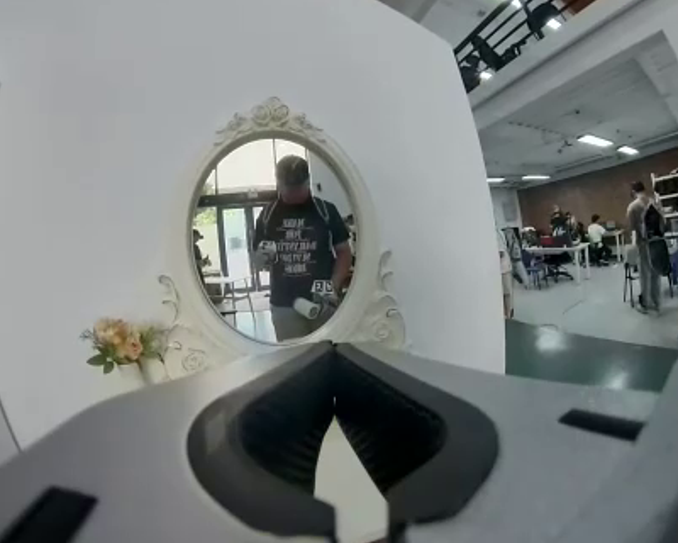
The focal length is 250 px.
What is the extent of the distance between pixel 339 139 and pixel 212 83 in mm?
404

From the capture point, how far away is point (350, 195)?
69.9cm

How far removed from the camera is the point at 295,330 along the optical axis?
2.300ft

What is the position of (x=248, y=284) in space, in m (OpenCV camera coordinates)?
(-0.238, 0.038, 0.658)

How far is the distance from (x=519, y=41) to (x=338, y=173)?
381.7 cm

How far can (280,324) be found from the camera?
689 mm

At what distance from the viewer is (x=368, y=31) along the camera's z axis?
69.5 cm

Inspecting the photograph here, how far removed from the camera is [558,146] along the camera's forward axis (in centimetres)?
366.0

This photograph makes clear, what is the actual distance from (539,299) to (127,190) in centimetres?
528.9

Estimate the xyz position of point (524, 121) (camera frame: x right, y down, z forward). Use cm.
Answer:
(264.7, -196.2, 273.7)

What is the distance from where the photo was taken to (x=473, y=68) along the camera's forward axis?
114.20 inches

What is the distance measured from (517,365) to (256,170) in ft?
9.15

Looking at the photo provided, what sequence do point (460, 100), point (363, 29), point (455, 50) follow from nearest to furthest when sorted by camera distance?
1. point (363, 29)
2. point (460, 100)
3. point (455, 50)

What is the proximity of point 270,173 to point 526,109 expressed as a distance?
3.54 m

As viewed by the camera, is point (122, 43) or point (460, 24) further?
point (460, 24)

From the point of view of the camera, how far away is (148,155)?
1.666 feet

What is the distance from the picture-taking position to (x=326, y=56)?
64.3 cm

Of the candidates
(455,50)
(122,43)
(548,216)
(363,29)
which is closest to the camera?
(122,43)

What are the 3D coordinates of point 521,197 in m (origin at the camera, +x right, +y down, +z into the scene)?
(4.760, -1.723, 5.690)

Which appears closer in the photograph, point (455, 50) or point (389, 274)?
point (389, 274)

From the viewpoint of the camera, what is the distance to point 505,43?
7.757 feet

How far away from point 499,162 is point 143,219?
589.7 cm

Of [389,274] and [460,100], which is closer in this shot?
[389,274]
